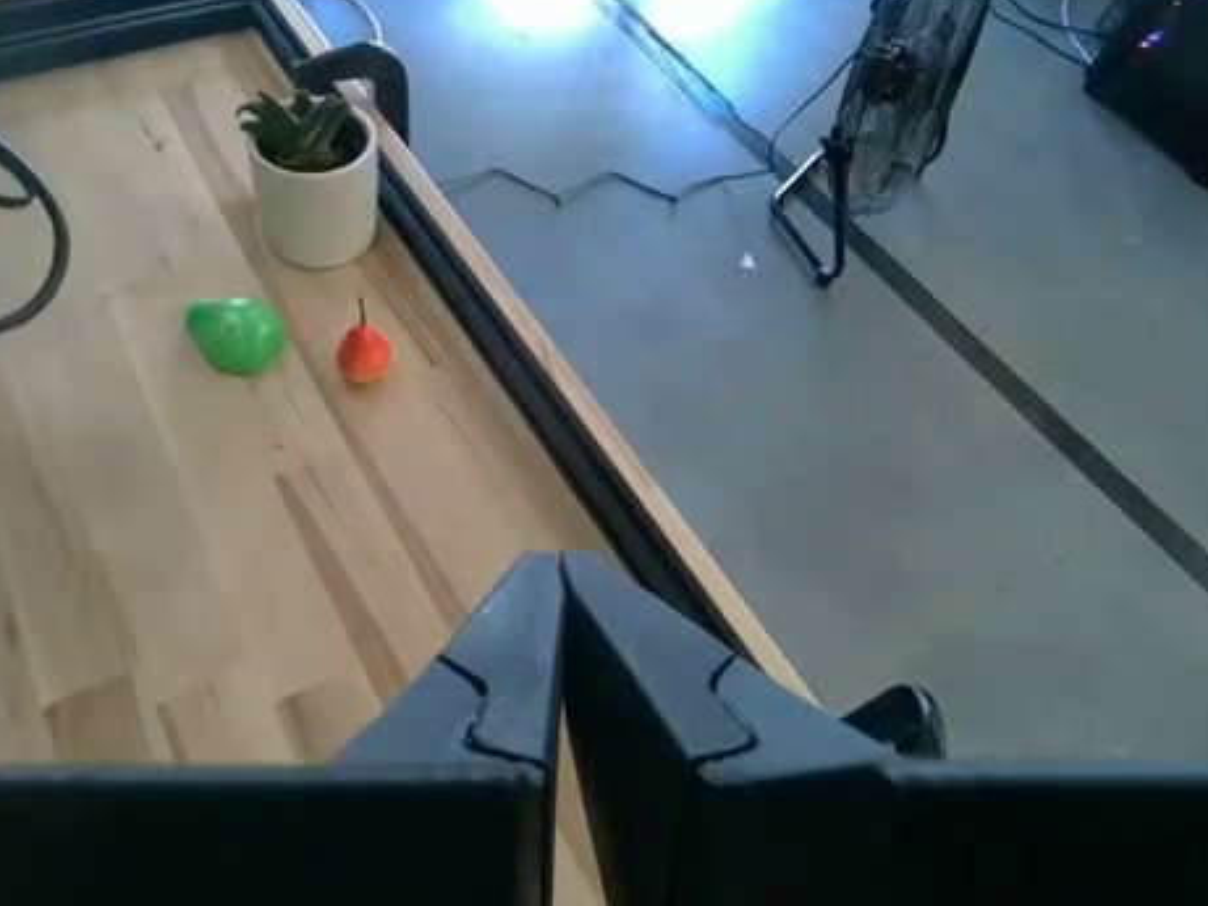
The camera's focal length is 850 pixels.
* **the white potted plant span across (mm):** 74
* **gripper opening for the green fruit (mm):** 54
